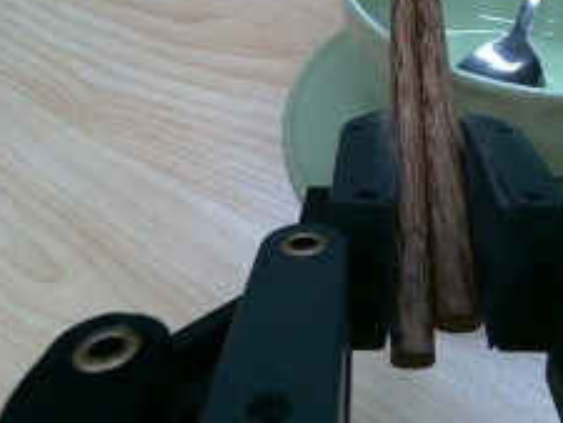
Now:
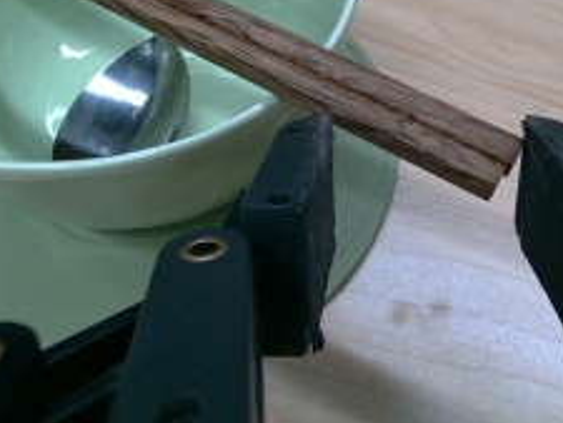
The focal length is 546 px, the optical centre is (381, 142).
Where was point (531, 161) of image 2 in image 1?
on the gripper
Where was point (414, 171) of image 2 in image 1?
out of view
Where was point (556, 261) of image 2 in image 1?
on the gripper
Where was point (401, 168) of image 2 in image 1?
out of view
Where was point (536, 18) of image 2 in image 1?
out of view
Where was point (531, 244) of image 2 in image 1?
on the gripper
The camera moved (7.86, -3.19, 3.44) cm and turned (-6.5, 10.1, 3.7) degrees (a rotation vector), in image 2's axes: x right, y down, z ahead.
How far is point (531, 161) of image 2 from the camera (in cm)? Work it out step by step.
In image 1: it moves with the camera, so can't triangulate
Depth by eye ≈ 9.3 cm
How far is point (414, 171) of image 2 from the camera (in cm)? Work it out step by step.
In image 1: out of view, so can't triangulate
Depth by eye ≈ 18.6 cm
